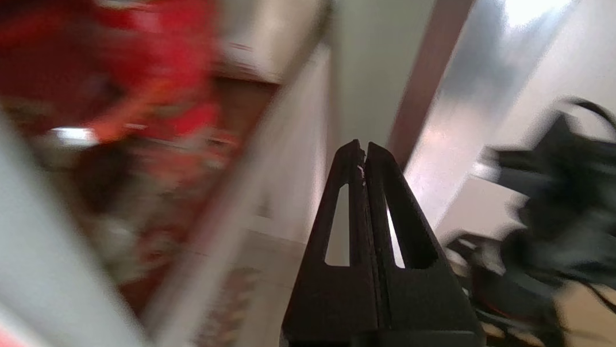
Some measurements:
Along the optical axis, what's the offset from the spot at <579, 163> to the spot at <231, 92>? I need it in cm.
25.3
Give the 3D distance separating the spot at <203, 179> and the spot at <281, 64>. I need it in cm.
20.8
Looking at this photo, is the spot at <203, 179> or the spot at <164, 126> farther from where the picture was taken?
spot at <203, 179>
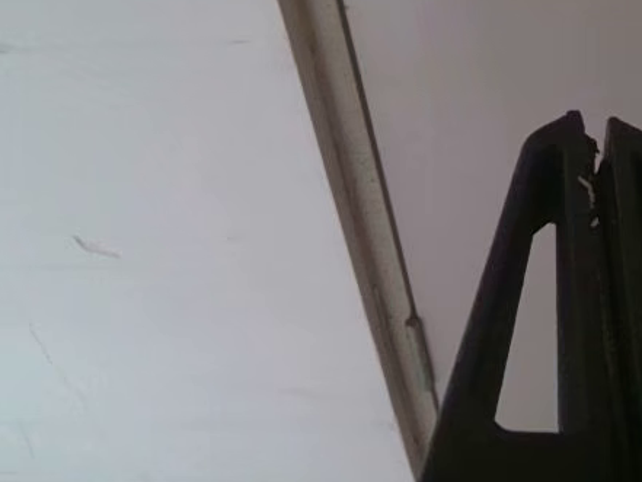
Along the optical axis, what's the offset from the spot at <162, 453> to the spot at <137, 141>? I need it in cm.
-32.4
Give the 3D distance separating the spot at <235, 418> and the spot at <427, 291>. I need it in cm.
26.8
